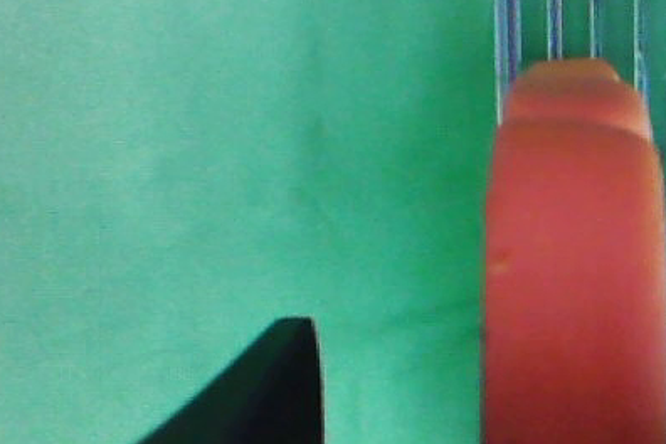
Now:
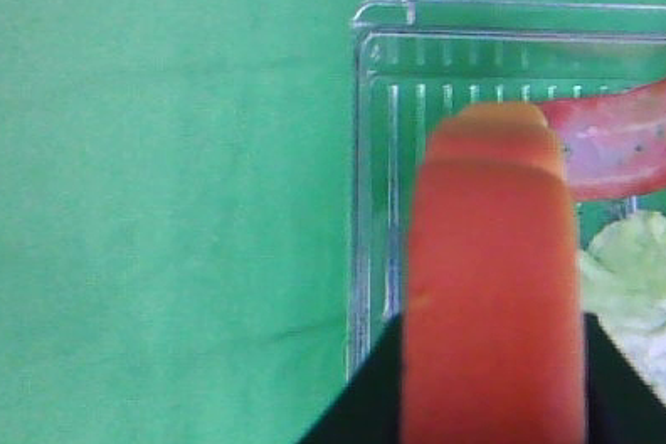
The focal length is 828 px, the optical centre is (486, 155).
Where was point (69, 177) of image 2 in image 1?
[72, 91]
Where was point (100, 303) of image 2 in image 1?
[137, 276]
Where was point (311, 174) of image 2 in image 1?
[433, 78]
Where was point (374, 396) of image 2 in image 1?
on the gripper
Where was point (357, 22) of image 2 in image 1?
out of view
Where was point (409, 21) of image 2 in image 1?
out of view
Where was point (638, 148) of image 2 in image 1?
out of view
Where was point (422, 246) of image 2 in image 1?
moved
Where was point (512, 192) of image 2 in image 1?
moved
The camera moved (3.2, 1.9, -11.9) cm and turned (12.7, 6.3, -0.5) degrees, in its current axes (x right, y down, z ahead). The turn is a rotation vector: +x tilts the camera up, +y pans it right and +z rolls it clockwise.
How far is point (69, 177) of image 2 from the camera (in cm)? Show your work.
Match in image 1: (72, 91)
Lens distortion: small
With the camera's turn undone = (72, 91) rotated by (-12.7, -6.3, 0.5) degrees = (-53, 273)
Parallax in x = -53 - 69 = -122 px
Pixels from centre = -53 - 486 = -539 px
Depth = (focal length * move right - pixels from centre * move ahead) / parallax = (828 * 3.2 - (-539) * (-11.9)) / (-122) = (2649.6 - 6414.1) / (-122) = -3764.5 / (-122) = 30.9 cm
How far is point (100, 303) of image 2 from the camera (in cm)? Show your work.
Match in image 1: (137, 276)
Lens distortion: small
With the camera's turn undone = (137, 276) rotated by (-12.7, -6.3, 0.5) degrees = (-4, 482)
Parallax in y = 482 - 303 = 179 px
Pixels from centre = 482 - 155 = 327 px
Depth = (focal length * move down - pixels from centre * move ahead) / parallax = (828 * 1.9 - 327 * (-11.9)) / 179 = (1573.2 - (-3891.3)) / 179 = 5464.5 / 179 = 30.5 cm
